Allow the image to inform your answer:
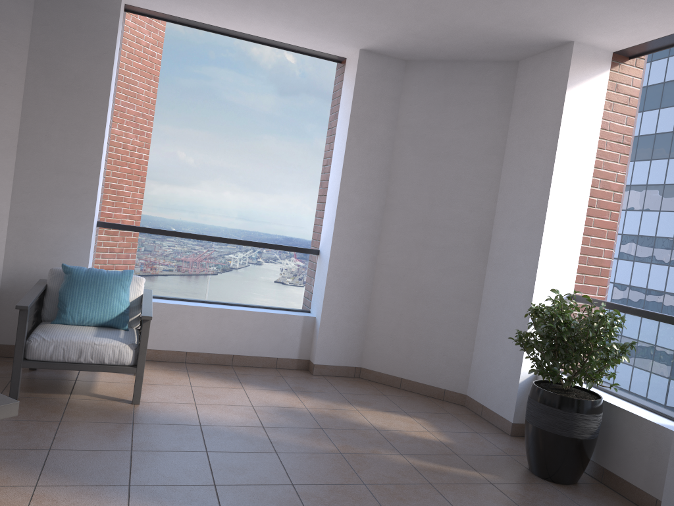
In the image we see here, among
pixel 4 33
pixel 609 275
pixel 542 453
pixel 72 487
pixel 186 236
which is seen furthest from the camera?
pixel 186 236

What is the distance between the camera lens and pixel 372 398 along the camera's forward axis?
15.6 ft

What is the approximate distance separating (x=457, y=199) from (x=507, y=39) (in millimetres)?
1325

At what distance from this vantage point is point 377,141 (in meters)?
5.21

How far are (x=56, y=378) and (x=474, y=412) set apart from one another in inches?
126

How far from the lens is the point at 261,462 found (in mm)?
3229

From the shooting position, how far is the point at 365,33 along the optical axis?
466 cm

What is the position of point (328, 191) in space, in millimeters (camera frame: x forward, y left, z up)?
(5434, 77, 573)

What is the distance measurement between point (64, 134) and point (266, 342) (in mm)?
2363

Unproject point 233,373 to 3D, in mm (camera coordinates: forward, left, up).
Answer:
(4917, 868, -1012)

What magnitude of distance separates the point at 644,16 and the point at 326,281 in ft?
10.1

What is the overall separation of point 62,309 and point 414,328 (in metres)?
2.82

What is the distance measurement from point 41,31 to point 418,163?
3.14 meters

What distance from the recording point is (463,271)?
195 inches

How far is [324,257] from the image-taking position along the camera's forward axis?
17.4 feet

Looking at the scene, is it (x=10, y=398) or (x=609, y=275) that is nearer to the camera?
(x=10, y=398)

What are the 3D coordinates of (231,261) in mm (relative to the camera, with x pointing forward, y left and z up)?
(5250, 950, -80)

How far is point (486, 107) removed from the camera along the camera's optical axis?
16.1 ft

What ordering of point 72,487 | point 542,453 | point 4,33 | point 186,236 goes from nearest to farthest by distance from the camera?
1. point 72,487
2. point 542,453
3. point 4,33
4. point 186,236

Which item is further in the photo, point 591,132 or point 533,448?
point 591,132

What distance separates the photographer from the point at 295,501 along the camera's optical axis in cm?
283

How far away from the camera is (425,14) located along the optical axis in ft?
13.4
